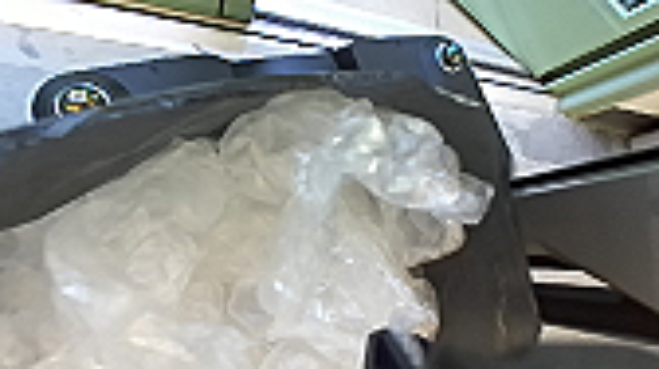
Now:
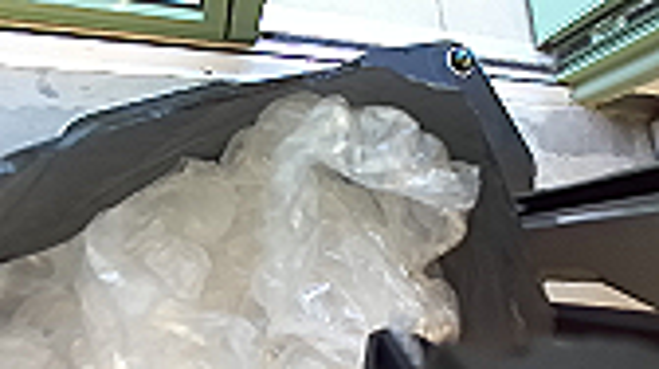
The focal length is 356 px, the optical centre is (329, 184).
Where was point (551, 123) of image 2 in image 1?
[534, 131]
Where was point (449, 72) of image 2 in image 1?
[437, 67]
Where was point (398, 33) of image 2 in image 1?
[393, 27]
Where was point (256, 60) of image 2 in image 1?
[249, 40]
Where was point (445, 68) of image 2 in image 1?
[433, 62]
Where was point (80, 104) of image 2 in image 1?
[62, 66]
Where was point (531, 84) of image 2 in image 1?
[521, 91]
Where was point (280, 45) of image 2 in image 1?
[271, 26]
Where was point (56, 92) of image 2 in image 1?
[39, 53]
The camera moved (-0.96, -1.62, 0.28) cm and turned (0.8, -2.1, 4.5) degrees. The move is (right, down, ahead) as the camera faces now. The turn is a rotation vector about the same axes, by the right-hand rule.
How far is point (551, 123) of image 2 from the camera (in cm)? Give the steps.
Same point in image 1: (534, 131)
Lens distortion: small
With the camera's turn undone = (534, 131) rotated by (-0.8, 2.1, -4.5) degrees = (546, 118)
Parallax in x = 546 - 551 = -5 px, too small to triangulate
Depth: about 110.9 cm
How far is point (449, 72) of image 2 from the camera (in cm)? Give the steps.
Same point in image 1: (437, 67)
Lens distortion: small
With the camera's turn undone = (437, 67) rotated by (-0.8, 2.1, -4.5) degrees = (441, 63)
Parallax in y = 63 - 72 = -9 px, too small to triangulate
Depth: about 60.3 cm
